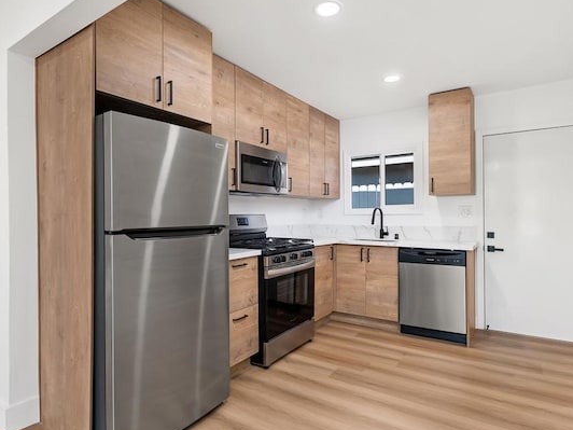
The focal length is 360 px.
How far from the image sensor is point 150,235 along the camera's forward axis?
1.81 meters

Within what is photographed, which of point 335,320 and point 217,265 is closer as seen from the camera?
point 217,265

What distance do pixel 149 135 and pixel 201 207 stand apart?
1.57 ft

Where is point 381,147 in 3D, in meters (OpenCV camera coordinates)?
(1.14, -0.81, 4.33)

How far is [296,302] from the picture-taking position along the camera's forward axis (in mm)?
3162

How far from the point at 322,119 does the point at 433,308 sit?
94.6 inches

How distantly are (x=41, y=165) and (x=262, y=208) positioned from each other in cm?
217

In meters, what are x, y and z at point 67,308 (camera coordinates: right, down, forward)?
(-1.11, 0.47, 1.82)

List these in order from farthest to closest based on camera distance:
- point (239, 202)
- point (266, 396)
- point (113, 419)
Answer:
point (239, 202) → point (266, 396) → point (113, 419)

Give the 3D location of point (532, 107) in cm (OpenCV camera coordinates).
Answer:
(237, -104, 349)

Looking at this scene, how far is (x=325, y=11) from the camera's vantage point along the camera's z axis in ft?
7.01

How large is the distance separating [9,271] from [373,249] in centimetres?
300

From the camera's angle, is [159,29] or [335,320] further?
[335,320]

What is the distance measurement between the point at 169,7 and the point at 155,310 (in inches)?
67.5

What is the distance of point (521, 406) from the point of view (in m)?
2.21

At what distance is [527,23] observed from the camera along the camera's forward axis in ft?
7.51

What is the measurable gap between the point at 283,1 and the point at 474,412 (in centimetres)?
265

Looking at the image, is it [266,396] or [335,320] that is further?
[335,320]

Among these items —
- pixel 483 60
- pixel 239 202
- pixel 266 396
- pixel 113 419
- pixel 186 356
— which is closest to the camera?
pixel 113 419

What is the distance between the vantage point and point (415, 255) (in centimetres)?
347

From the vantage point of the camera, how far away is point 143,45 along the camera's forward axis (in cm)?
194

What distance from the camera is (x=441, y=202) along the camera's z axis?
395 cm

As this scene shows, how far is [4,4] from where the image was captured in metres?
1.94
